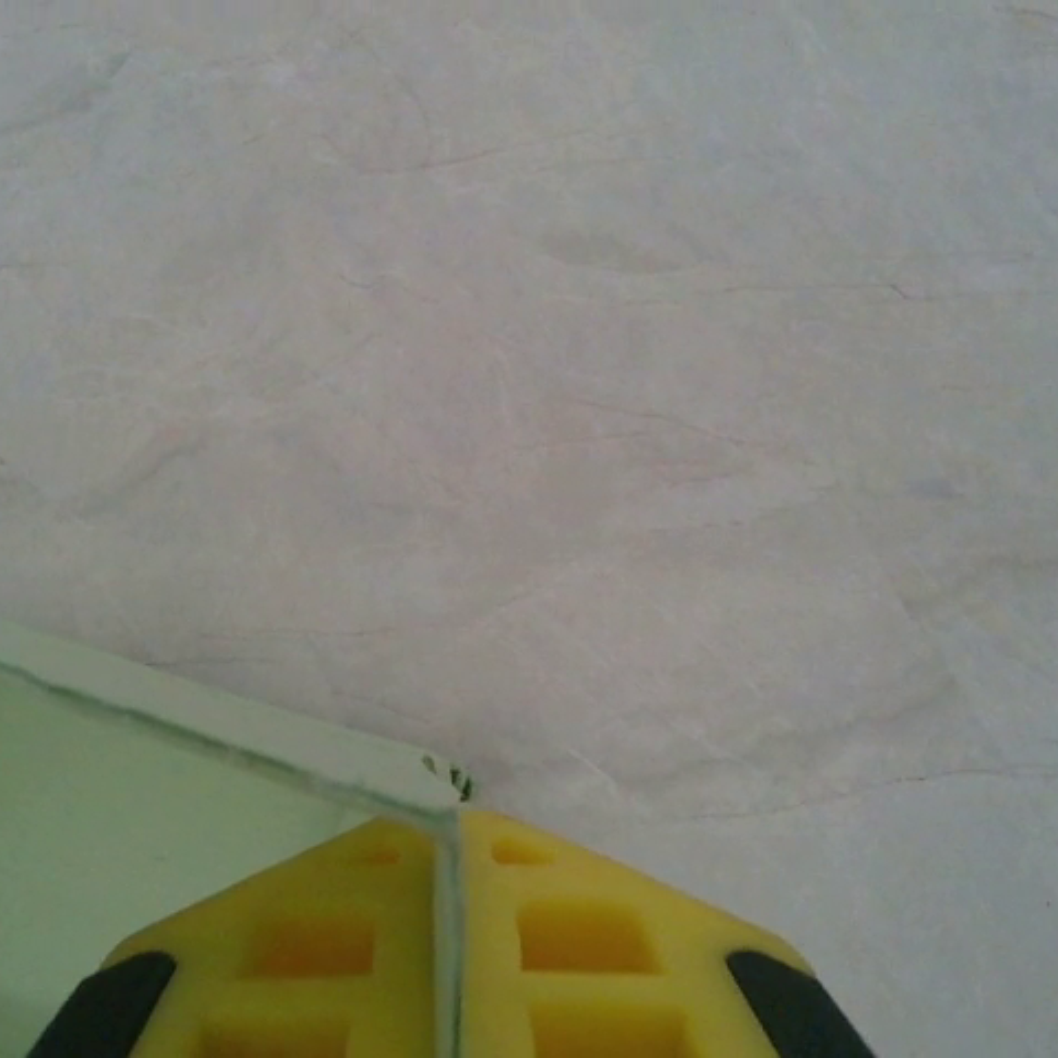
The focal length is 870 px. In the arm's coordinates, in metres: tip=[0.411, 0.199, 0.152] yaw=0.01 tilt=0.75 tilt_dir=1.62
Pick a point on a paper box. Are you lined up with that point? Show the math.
Paper box: pixel (69, 825)
Spot straight below the gripper: (463, 818)
Error right in the image ≈ -0.103 m
Error up in the image ≈ -0.002 m
Image right, in the arm's axes = (cos(yaw), sin(yaw)) = (cos(0.01), sin(0.01)) = (1.000, 0.010)
Image up, in the arm's axes = (-sin(yaw), cos(yaw)) = (-0.010, 1.000)
Move = error right × image right + error up × image up = -0.103 × (1.000, 0.010) + (-0.002) × (-0.010, 1.000) = (-0.103, -0.003) m
New position = tip + move = (0.411, 0.199) + (-0.103, -0.003) = (0.308, 0.196) m
Length of the move = √((-0.103)² + (-0.003)²) = 0.103 m
Lined up (within 0.02 m)? 0.103 ≥ 0.02, so no
